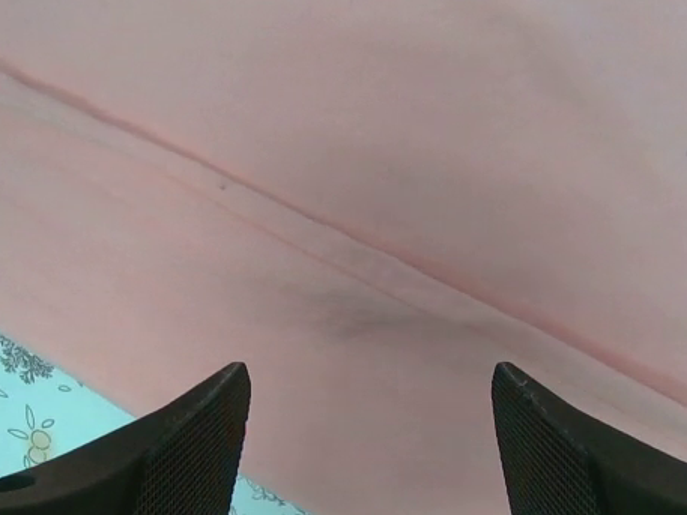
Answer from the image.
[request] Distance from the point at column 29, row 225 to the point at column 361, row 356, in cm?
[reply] 15 centimeters
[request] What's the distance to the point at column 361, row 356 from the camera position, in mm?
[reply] 229 millimeters
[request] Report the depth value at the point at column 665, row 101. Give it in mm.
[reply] 199 millimeters
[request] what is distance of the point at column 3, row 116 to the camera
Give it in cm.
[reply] 25 centimeters
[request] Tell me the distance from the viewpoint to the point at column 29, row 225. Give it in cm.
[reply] 26 centimeters
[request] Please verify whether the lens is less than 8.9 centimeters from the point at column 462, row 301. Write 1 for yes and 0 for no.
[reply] 0
